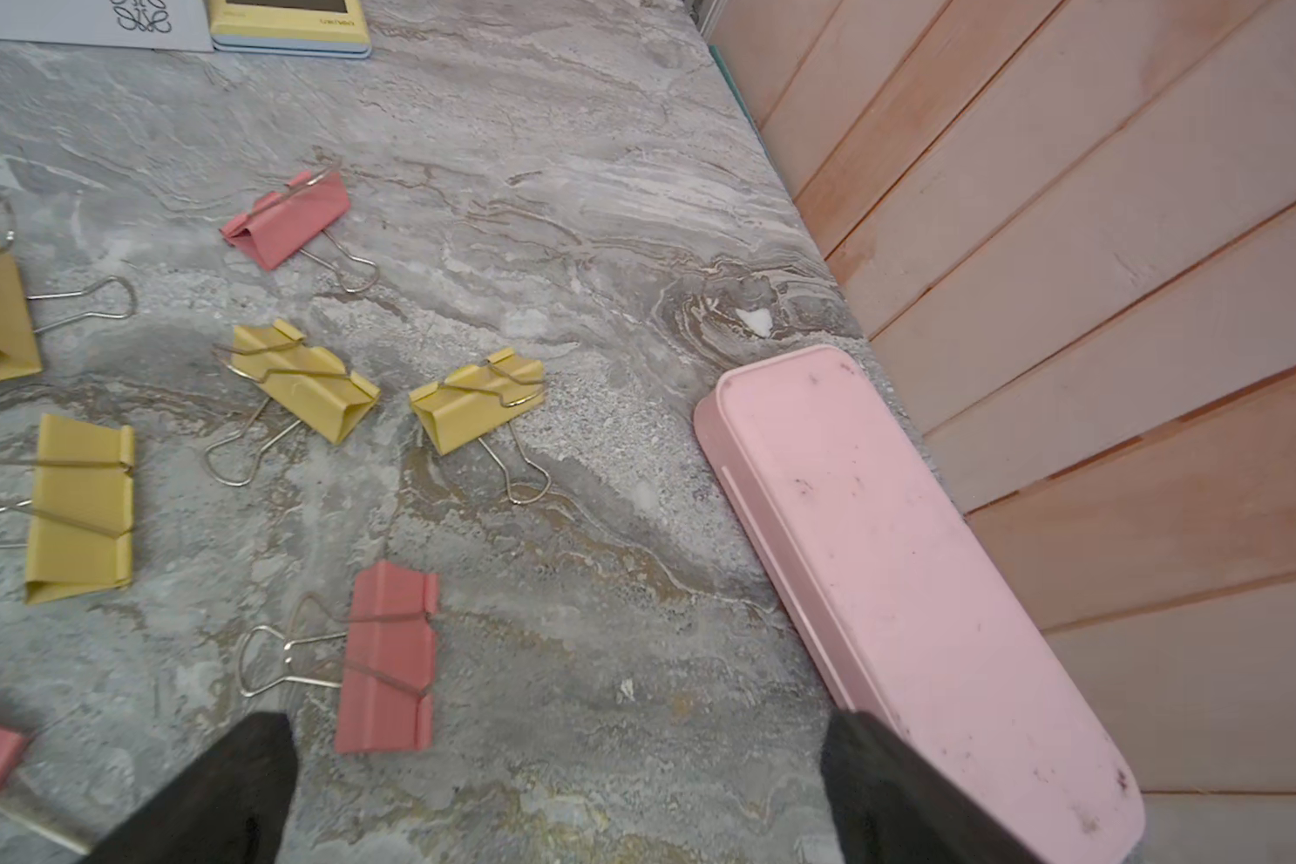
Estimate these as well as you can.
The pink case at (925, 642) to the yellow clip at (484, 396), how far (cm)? 19.3 cm
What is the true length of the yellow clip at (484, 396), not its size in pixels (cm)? 5.4 cm
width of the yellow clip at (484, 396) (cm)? 3.1 cm
